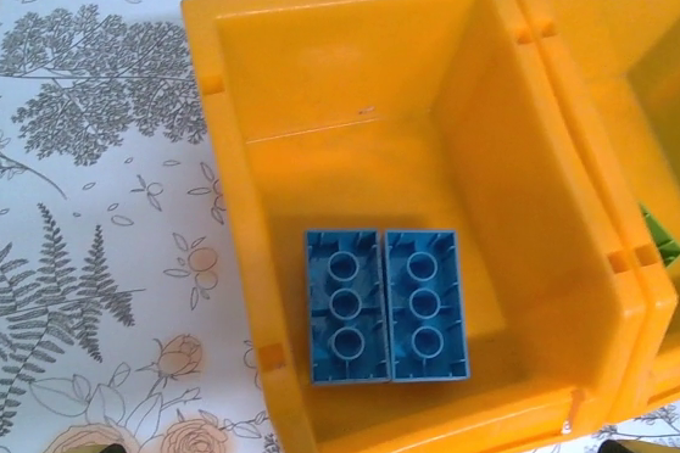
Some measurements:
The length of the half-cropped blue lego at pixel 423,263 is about 62 millimetres.
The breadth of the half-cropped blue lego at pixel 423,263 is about 31 millimetres.
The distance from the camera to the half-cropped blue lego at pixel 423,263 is 203 millimetres.
